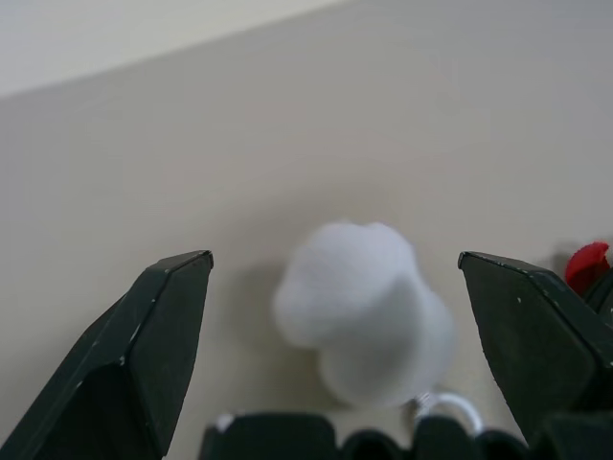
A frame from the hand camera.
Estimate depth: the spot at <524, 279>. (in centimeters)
7.6 cm from the camera.
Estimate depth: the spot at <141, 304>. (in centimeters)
6.7 cm from the camera.
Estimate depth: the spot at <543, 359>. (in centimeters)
6.8 cm from the camera.
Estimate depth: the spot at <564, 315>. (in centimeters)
6.6 cm from the camera.
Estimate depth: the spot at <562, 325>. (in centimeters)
6.4 cm from the camera.
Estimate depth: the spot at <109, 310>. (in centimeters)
6.7 cm from the camera.
